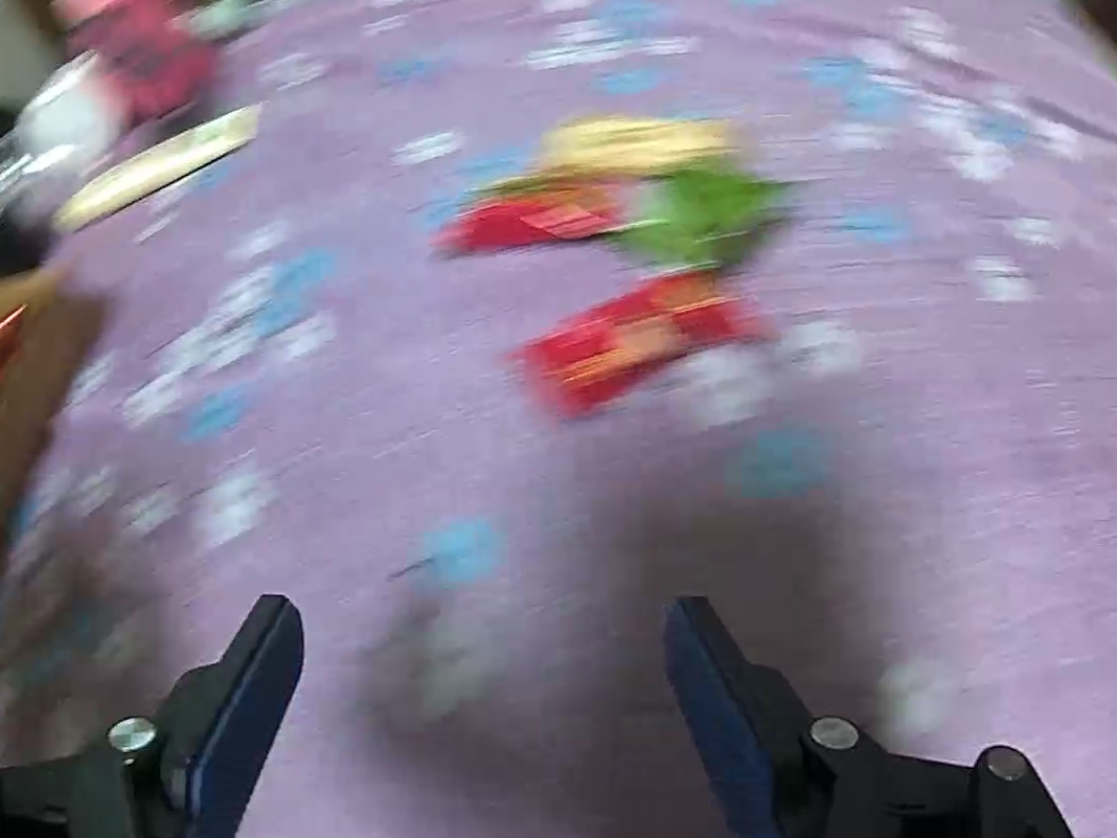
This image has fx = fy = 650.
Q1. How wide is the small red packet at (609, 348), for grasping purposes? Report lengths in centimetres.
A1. ~2.4 cm

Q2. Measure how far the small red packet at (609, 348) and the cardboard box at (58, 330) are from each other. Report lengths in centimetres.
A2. ~25.8 cm

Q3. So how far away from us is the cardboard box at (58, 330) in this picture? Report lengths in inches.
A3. ~10.3 in

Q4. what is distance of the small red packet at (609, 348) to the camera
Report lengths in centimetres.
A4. ~18.0 cm

